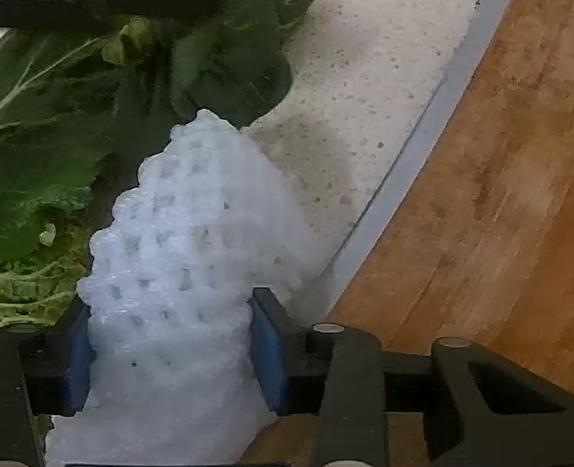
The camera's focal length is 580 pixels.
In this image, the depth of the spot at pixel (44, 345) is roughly 9.7 cm.
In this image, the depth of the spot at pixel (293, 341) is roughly 10.3 cm.
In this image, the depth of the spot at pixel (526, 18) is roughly 17.0 cm.
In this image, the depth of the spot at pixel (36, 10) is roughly 11.2 cm.
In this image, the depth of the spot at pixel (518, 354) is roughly 12.8 cm.
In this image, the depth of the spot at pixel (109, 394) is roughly 11.4 cm.
